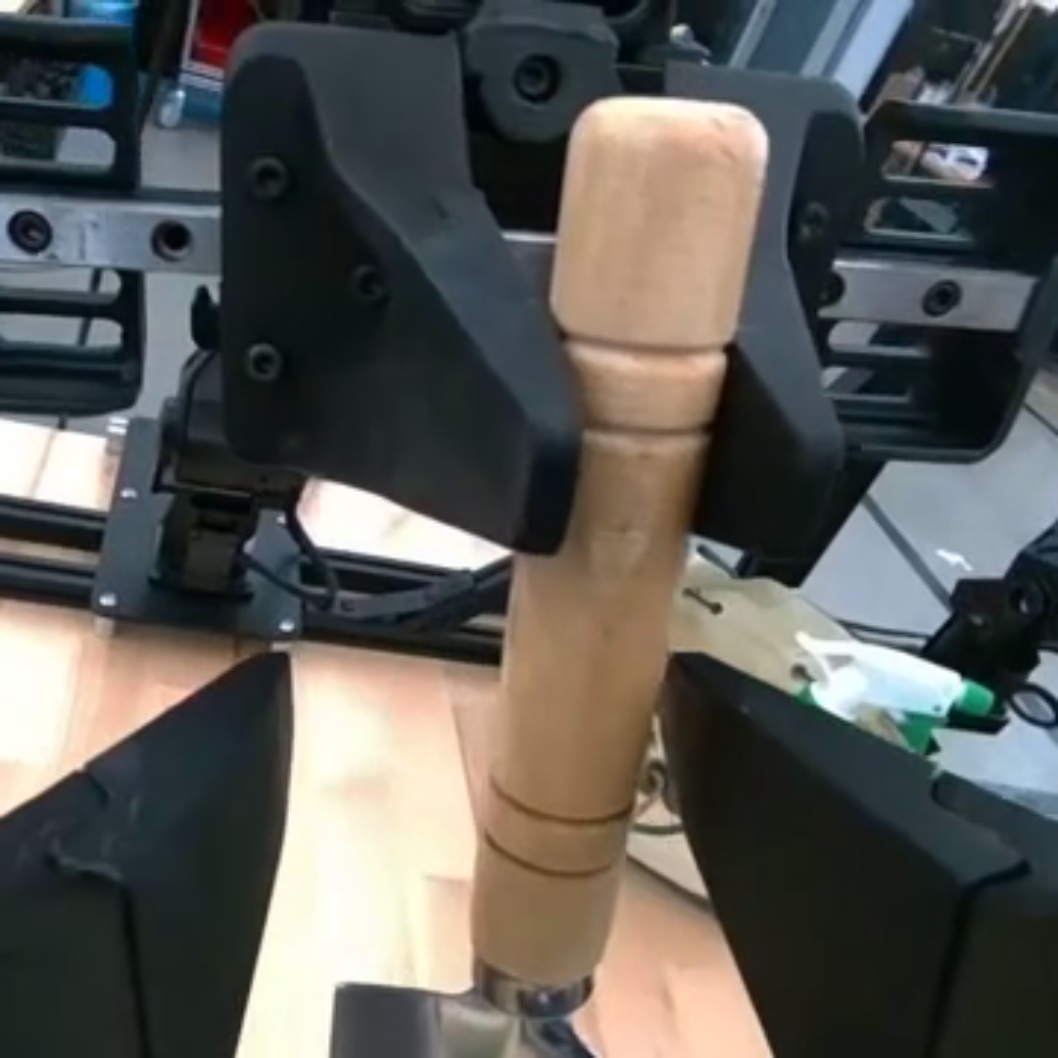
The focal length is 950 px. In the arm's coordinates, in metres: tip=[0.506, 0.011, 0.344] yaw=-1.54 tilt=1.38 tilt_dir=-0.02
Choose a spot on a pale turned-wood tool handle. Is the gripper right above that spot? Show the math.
Pale turned-wood tool handle: at (662, 192)
Where the gripper would land: (486, 703)
Error right in the picture ≈ -0.005 m (measured in the arm's xy plane; from this camera angle, the point appears right of the landing spot)
Error up in the picture ≈ -0.004 m
Picture right, in the arm's axes = (cos(yaw), sin(yaw)) = (cos(-1.54), sin(-1.54)) = (0.031, -1.000)
Picture up, in the arm's axes = (-sin(yaw), cos(yaw)) = (1.000, 0.031)
Move = error right * picture right + error up * picture up = -0.005 * (0.031, -1.000) + (-0.004) * (1.000, 0.031) = (-0.004, 0.005) m
New position = tip + move = (0.506, 0.011) + (-0.004, 0.005) = (0.502, 0.016) m
Distance to move = sqrt((-0.004)^2 + 0.005^2) = 0.006 m
Lined up (within 0.02 m)? 0.006 < 0.02, so yes
